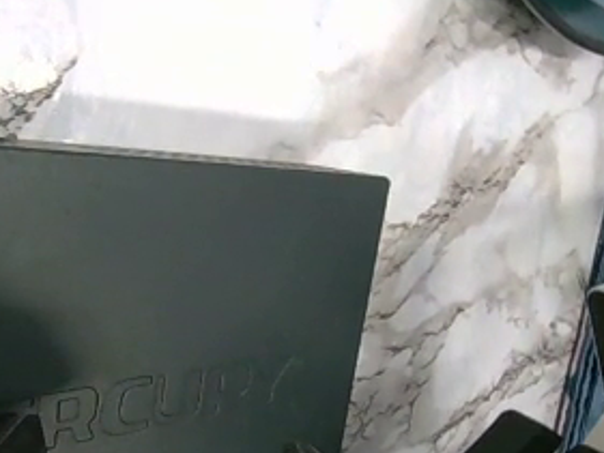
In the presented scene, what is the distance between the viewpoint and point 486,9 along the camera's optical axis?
29.4cm

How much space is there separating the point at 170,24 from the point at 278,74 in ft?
0.126

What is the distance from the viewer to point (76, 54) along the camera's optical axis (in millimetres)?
170

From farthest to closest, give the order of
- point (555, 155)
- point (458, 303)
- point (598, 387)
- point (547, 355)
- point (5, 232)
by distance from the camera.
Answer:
point (598, 387), point (547, 355), point (555, 155), point (458, 303), point (5, 232)

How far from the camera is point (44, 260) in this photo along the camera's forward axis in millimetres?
140

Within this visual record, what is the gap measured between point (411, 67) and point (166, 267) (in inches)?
5.08

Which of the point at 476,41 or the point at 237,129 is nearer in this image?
the point at 237,129

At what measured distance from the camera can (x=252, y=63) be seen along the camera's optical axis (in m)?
0.211

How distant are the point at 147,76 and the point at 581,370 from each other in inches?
12.20

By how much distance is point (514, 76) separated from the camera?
0.319 metres

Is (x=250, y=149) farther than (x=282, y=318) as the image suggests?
Yes

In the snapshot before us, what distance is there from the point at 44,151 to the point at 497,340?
254 millimetres

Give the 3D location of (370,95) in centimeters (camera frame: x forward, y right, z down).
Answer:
(25.2, 1.9, -3.6)

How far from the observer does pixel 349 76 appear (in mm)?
242

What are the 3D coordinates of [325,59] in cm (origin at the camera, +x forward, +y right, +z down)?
(23.3, 0.5, -4.3)

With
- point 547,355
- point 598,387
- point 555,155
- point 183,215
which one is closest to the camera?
point 183,215

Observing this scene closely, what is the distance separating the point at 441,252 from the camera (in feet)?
0.991

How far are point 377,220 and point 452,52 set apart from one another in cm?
8.5

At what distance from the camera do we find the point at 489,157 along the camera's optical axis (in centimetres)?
31.5

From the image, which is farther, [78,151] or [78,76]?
[78,76]

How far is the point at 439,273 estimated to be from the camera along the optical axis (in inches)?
11.94

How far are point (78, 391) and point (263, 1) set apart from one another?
108 mm

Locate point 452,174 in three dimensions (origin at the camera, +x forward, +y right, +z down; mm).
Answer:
(298, 49, -16)
